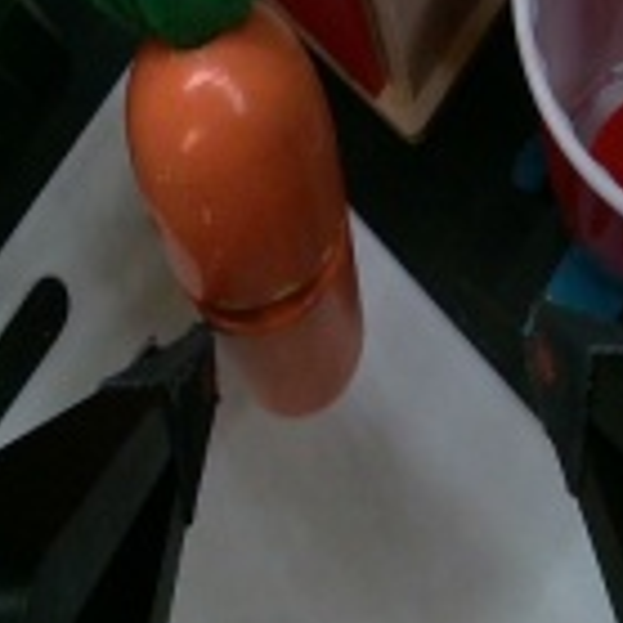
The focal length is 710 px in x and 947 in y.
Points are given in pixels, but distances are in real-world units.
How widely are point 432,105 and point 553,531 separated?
0.123 metres

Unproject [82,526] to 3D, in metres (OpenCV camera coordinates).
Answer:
(-0.027, 0.019, 0.086)

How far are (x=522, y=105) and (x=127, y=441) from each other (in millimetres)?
208

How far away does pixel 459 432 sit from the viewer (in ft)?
0.817

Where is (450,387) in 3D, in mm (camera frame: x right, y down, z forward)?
(50, 20, 252)

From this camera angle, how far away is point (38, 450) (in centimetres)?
9.7

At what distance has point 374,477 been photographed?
0.836 feet

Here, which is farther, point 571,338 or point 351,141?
point 351,141

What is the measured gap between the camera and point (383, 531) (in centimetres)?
25.1

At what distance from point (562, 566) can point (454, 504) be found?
3.8cm

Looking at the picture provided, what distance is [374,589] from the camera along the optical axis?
0.816 feet

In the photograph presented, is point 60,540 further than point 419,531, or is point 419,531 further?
point 419,531

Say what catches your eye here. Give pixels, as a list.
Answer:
- carrot (239,212)

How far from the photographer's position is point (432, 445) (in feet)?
0.823

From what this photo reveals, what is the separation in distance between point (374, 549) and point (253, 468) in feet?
0.165

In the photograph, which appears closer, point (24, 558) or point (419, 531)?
point (24, 558)

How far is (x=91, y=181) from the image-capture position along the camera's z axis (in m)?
0.306

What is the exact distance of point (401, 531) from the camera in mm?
249
